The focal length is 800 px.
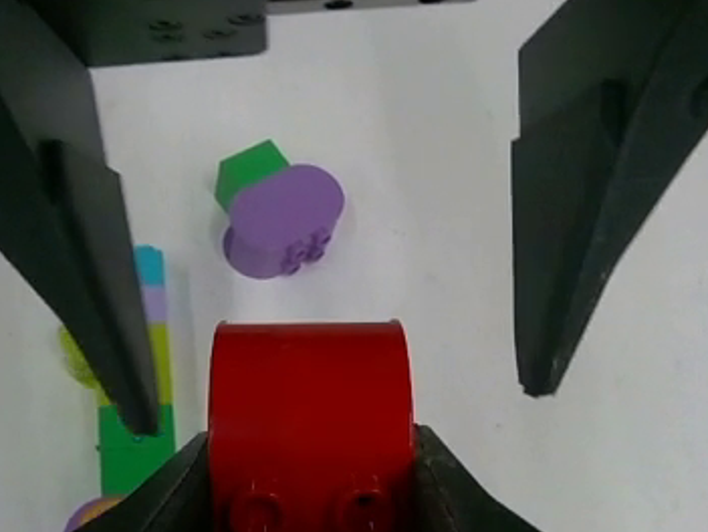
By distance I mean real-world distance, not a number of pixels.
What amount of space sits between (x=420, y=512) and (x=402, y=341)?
35mm

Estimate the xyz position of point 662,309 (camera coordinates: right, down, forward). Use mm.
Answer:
(183, 26, 473)

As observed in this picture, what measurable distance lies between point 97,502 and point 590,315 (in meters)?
0.23

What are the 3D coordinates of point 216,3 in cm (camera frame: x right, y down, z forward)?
(-2.3, -4.5, 14.0)

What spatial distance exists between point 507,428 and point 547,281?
10.43 inches

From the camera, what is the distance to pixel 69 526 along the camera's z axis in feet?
1.01

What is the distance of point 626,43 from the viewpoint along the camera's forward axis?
125mm

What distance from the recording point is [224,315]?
402mm

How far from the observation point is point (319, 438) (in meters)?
0.12

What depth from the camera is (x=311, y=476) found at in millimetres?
123

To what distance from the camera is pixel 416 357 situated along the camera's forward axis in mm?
417

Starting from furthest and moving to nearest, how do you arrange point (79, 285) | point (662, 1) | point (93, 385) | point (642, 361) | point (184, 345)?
1. point (642, 361)
2. point (184, 345)
3. point (93, 385)
4. point (79, 285)
5. point (662, 1)

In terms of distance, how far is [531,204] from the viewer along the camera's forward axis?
0.557 feet

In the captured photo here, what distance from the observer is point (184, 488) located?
4.29 inches

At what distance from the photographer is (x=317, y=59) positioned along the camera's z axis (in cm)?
50.2

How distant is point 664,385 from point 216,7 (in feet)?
1.25

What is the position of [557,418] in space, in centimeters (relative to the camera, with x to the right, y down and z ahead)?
(10.8, 8.1, 41.9)

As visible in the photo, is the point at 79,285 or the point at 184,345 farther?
the point at 184,345

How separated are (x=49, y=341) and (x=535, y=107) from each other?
282 millimetres

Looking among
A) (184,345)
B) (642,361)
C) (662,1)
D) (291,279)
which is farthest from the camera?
(642,361)

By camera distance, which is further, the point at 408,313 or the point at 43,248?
the point at 408,313

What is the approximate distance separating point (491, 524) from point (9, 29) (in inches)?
3.59

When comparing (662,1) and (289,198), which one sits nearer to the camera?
(662,1)
